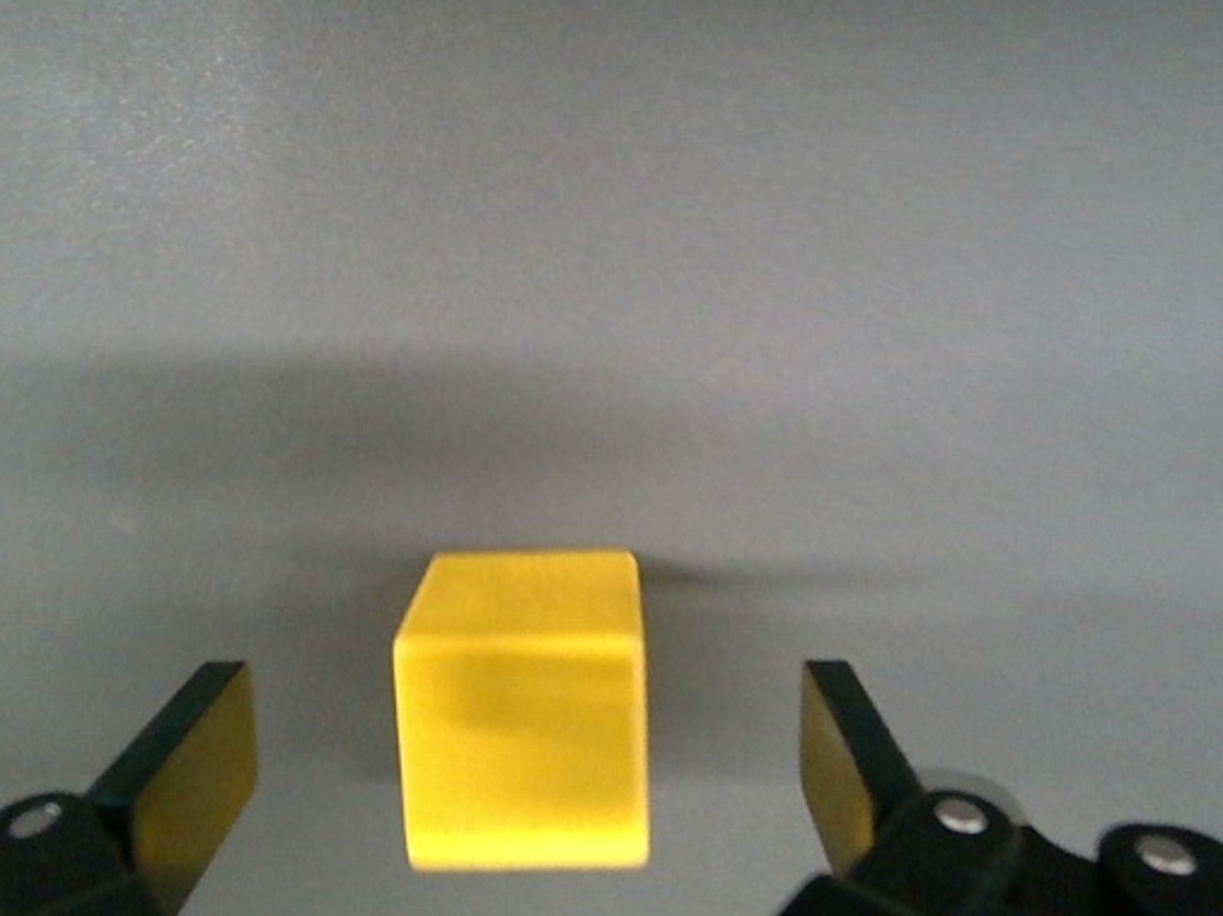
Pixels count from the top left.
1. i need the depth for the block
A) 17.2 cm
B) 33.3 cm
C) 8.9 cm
A
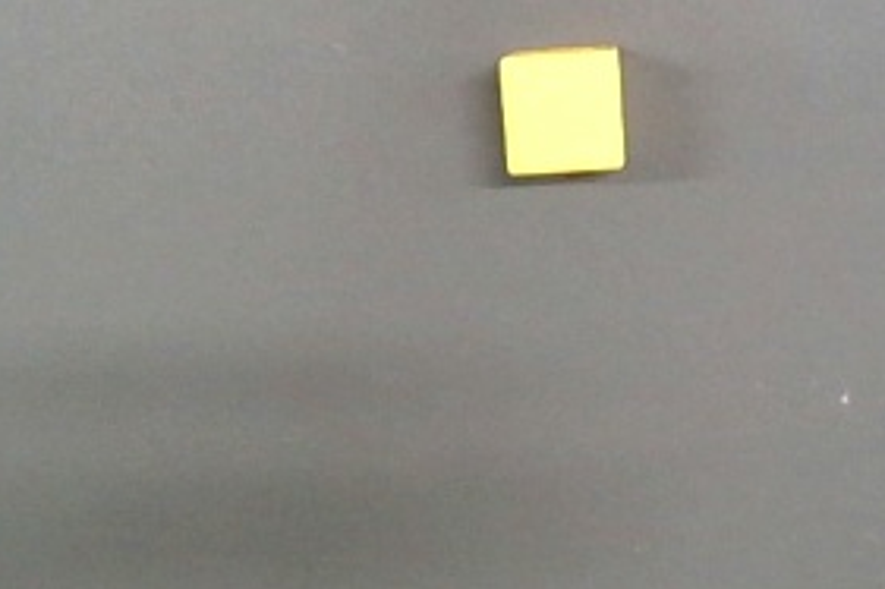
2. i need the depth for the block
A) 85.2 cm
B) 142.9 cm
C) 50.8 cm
C
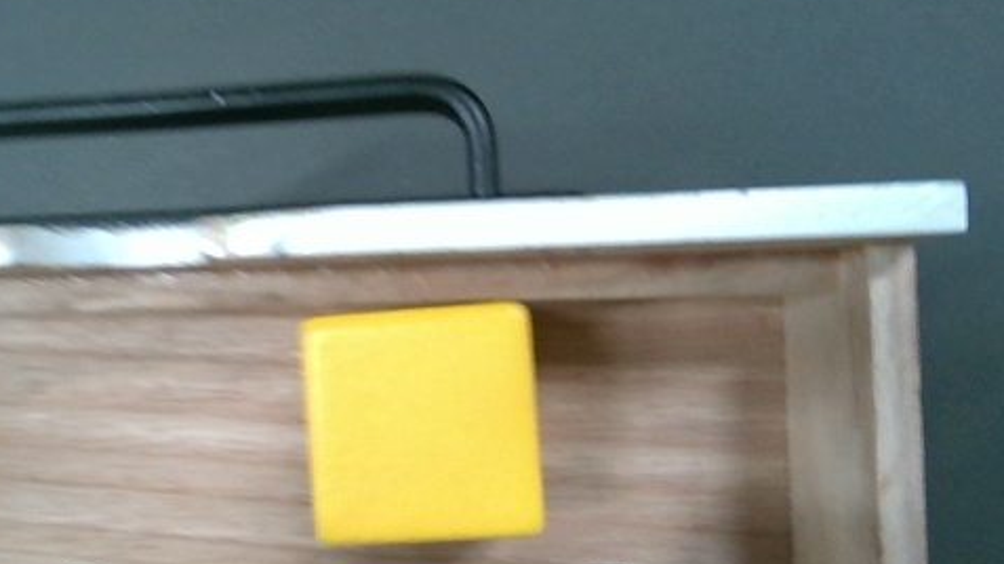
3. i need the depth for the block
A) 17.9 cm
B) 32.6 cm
A
